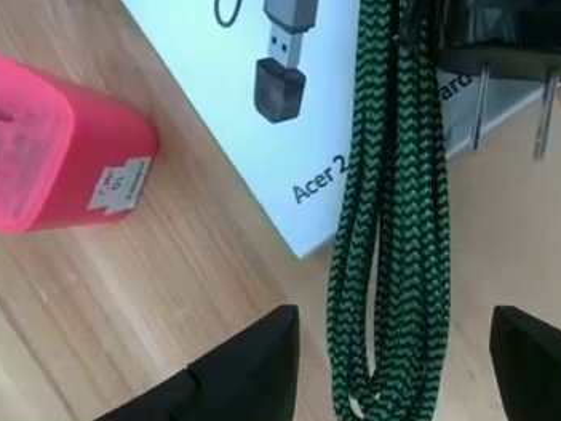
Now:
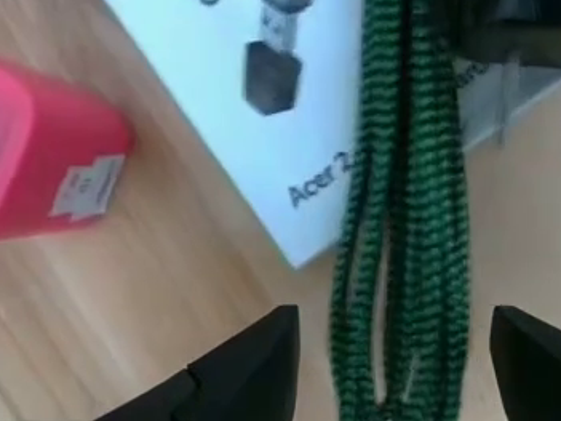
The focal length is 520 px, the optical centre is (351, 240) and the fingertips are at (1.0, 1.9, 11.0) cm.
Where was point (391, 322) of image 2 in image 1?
[381, 308]
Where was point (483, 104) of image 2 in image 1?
[464, 114]
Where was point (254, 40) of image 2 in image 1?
[265, 57]
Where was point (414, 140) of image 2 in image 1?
[399, 145]
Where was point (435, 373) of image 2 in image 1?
[415, 349]
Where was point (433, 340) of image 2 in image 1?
[417, 319]
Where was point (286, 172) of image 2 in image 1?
[291, 172]
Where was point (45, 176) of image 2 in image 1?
[84, 175]
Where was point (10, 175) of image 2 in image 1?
[55, 174]
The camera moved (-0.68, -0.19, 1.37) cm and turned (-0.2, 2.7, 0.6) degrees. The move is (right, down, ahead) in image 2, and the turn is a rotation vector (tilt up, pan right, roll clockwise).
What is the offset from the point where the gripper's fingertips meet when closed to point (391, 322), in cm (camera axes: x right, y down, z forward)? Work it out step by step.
Match in image 1: (381, 308)
Lens distortion: small
Corrected for the turn = (381, 308) rotated by (0.2, -2.7, -0.6) degrees = (357, 306)
Shift in x = 357 - 391 = -34 px
Pixels from centre = 357 - 351 = 6 px
Depth = (focal length * move right - pixels from centre * move ahead) / shift = (520 * (-0.68) - 6 * 1.37) / (-34) = (-353.6 - 8.22) / (-34) = -361.82 / (-34) = 10.6 cm
Right of the camera = (x - centre x) * depth / focal length = (391 - 351) * 10.6 / 520 = 0.8 cm
Down from the camera = (y - centre y) * depth / focal length = (322 - 240) * 10.6 / 520 = 1.7 cm
From the fingertips = (right, down, depth) - fingertips = (0.8, 1.7, 10.6) - (1.0, 1.9, 11.0) = (-0.2, -0.2, -0.4) cm
Would closing now pinch that exact spot? yes
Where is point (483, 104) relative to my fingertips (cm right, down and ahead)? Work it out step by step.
Match in image 1: (464, 114)
Lens distortion: small
Corrected for the turn = (464, 114) rotated by (0.2, -2.7, -0.6) degrees = (437, 112)
Shift in x = 437 - 483 = -46 px
Pixels from centre = 437 - 351 = 86 px
Depth = (focal length * move right - pixels from centre * move ahead) / shift = (520 * (-0.68) - 86 * 1.37) / (-46) = (-353.6 - 117.82) / (-46) = -471.42 / (-46) = 10.2 cm
Right of the camera = (x - centre x) * depth / focal length = (483 - 351) * 10.2 / 520 = 2.6 cm
Down from the camera = (y - centre y) * depth / focal length = (104 - 240) * 10.2 / 520 = -2.7 cm
From the fingertips = (right, down, depth) - fingertips = (2.6, -2.7, 10.2) - (1.0, 1.9, 11.0) = (1.6, -4.6, -0.8) cm
Would closing now pinch that exact spot? no
